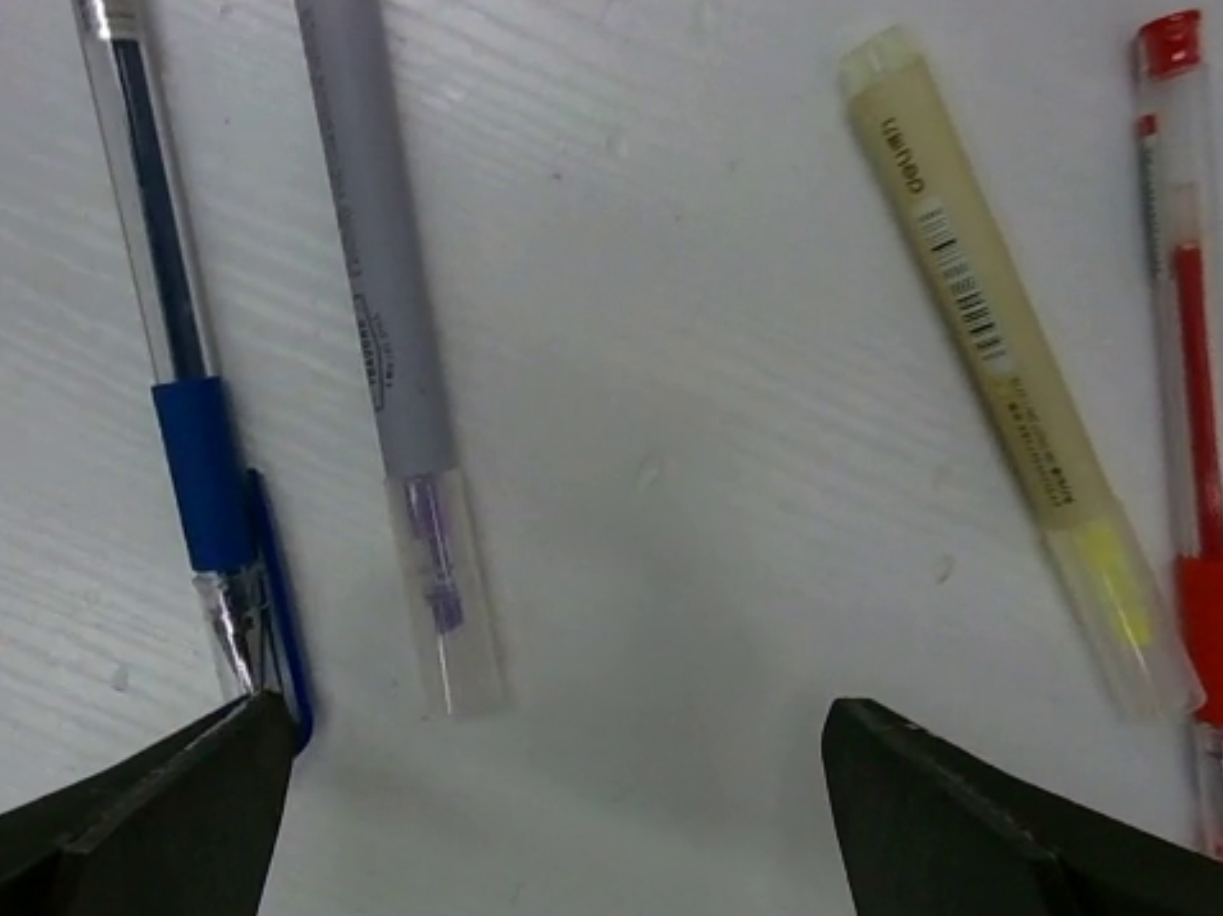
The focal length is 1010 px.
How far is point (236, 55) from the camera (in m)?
0.144
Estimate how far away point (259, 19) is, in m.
0.143
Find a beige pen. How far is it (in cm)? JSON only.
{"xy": [899, 113], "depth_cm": 14.4}
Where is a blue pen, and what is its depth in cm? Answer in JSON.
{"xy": [221, 502], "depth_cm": 15.3}
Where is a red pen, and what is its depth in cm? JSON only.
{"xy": [1178, 152], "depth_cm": 15.1}
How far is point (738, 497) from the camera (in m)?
0.163
